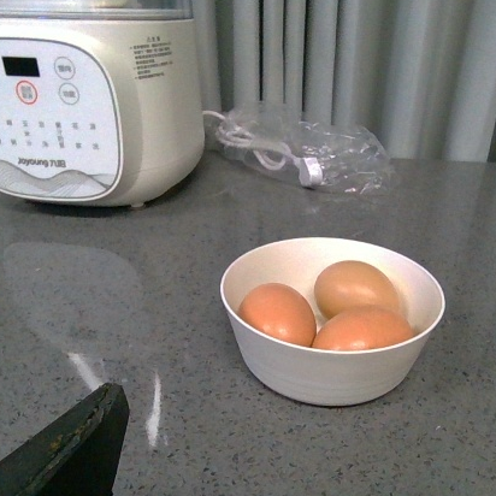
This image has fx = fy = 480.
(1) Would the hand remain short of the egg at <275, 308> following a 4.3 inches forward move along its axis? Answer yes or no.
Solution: Yes.
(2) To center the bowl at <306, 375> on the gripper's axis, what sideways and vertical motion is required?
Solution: Right 0.007 meters, then down 0.078 meters.
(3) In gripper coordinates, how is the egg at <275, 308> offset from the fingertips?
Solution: Left 0.008 meters, then down 0.063 meters, then forward 0.136 meters.
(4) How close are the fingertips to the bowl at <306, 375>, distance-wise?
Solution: 0.127 meters.
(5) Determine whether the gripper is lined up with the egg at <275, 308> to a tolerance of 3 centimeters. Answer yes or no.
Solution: No.
